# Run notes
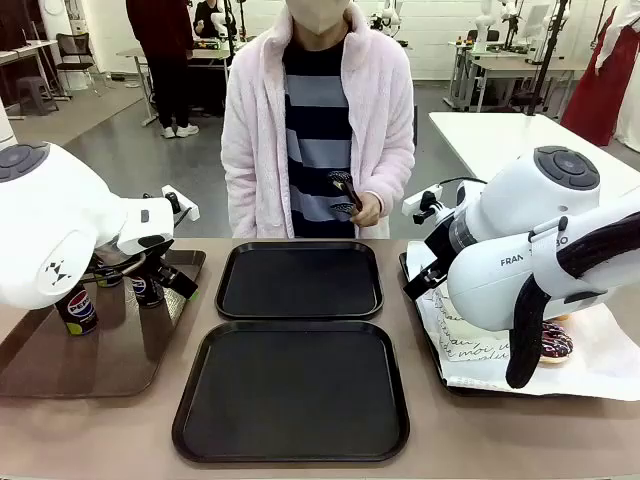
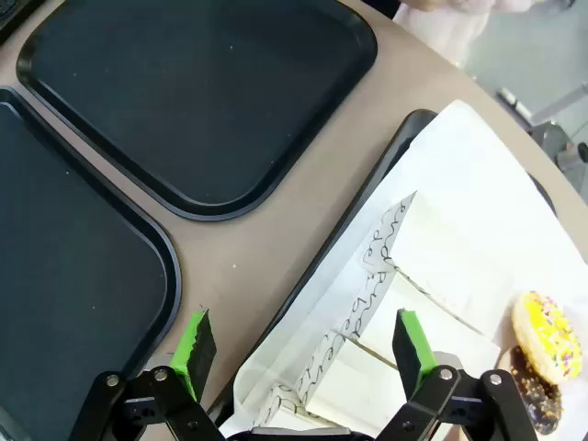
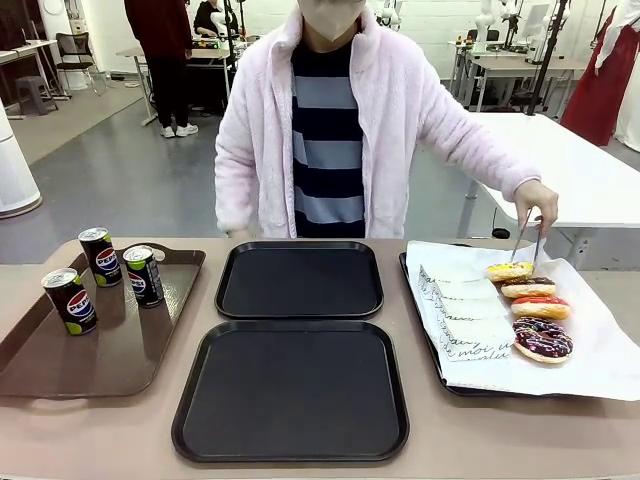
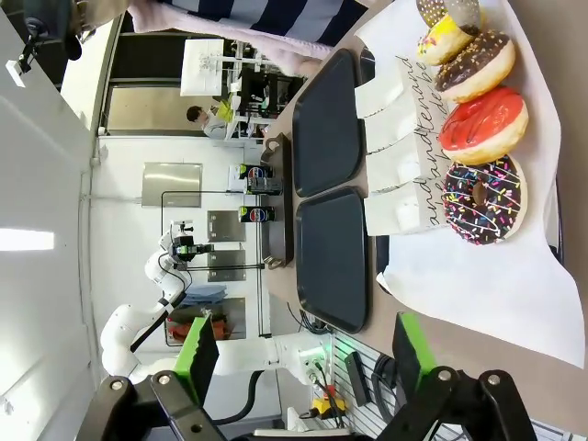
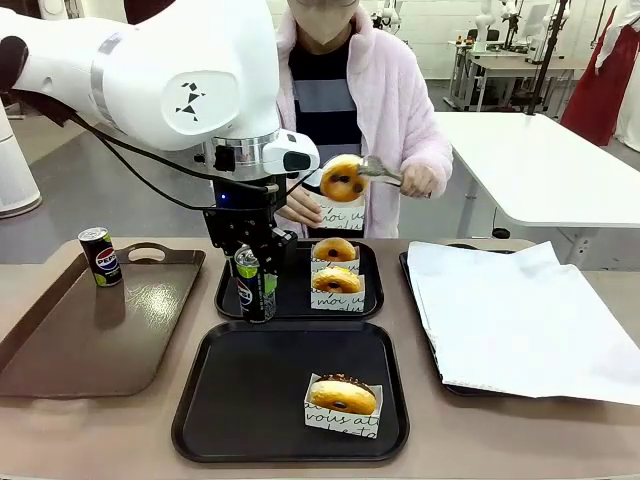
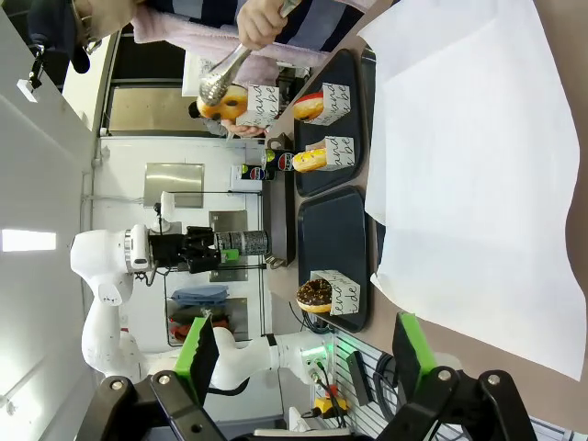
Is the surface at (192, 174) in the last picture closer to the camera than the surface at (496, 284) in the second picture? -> No.
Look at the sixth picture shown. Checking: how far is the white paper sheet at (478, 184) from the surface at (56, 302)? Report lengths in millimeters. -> 3148 mm.
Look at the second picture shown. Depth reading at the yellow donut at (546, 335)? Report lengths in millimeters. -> 209 mm.
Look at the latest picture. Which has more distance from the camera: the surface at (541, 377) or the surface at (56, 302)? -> The surface at (56, 302).
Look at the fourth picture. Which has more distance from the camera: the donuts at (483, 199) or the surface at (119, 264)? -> The surface at (119, 264).
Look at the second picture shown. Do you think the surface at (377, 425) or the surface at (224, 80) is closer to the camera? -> The surface at (377, 425).
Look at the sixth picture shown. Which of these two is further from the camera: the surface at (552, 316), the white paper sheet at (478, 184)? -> The white paper sheet at (478, 184).
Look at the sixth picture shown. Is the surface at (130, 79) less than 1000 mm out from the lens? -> No.
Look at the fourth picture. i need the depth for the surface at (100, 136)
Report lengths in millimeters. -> 3203 mm.
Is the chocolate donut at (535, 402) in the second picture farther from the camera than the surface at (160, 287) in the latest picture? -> No.
